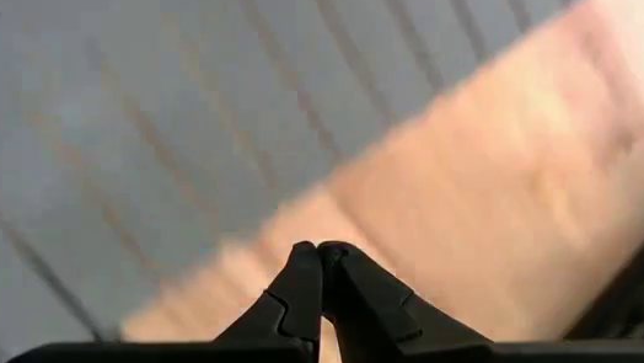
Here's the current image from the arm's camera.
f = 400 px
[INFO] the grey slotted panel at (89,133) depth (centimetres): 15.6
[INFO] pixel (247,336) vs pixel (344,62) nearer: pixel (247,336)
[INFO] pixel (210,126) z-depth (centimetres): 17.3
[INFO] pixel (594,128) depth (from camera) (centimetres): 25.1
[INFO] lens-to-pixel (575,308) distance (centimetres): 26.0
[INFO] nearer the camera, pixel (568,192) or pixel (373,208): pixel (373,208)
